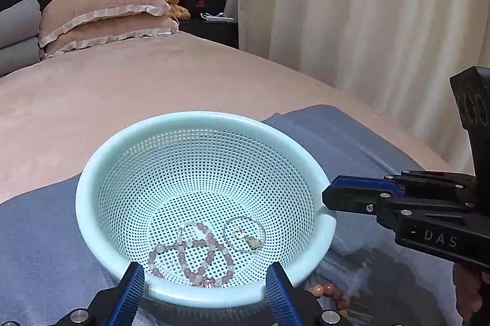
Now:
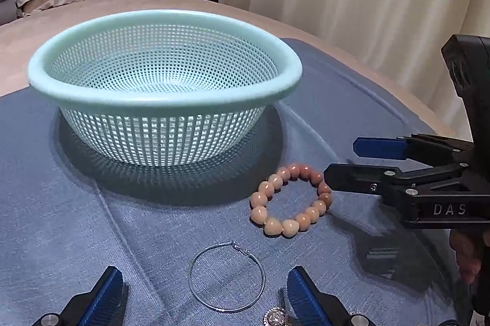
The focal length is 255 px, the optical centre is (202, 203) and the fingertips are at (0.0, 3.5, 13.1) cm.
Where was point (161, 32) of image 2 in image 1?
[189, 138]
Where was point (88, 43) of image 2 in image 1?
[126, 158]
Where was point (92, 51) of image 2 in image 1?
[130, 165]
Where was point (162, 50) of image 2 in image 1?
[193, 155]
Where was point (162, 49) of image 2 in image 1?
[192, 154]
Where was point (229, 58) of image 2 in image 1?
[255, 163]
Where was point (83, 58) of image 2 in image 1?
[123, 174]
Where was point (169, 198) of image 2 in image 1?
out of view
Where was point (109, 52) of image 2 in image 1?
[144, 163]
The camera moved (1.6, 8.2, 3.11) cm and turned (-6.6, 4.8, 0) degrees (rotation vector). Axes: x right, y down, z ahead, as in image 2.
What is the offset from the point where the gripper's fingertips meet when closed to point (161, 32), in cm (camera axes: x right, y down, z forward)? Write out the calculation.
Same point in image 1: (189, 138)
Lens distortion: too large to triangulate
Estimated depth ~ 22.5 cm
Right of the camera ~ -4.5 cm
Down from the camera ~ -18.3 cm
Offset = (right, down, depth) - fingertips = (-4.5, -18.3, 22.5) - (0.0, 3.5, 13.1) = (-4.5, -21.8, 9.4) cm
Would closing now pinch that exact spot? no
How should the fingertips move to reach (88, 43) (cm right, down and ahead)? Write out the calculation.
Same point in image 1: (126, 158)
Lens distortion: too large to triangulate
Estimated depth ~ 18.7 cm
Right of the camera ~ -10.8 cm
Down from the camera ~ -15.1 cm
Offset = (right, down, depth) - fingertips = (-10.8, -15.1, 18.7) - (0.0, 3.5, 13.1) = (-10.8, -18.6, 5.6) cm
Would closing now pinch that exact spot? no
